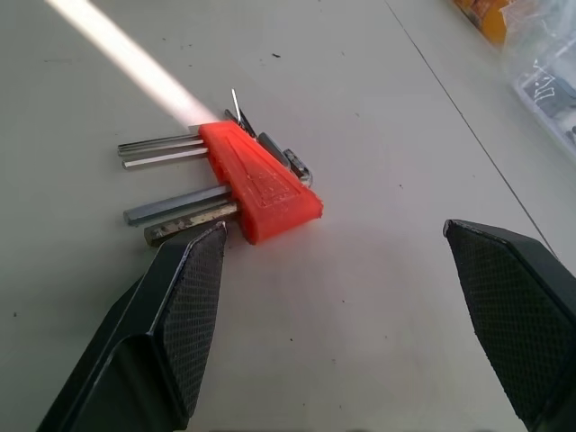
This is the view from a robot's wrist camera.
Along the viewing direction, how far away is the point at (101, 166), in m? 0.108m
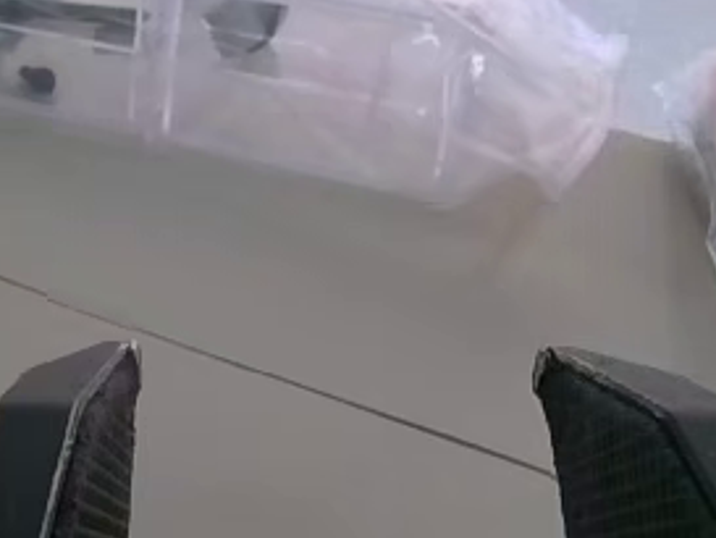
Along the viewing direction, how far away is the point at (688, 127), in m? 0.550m
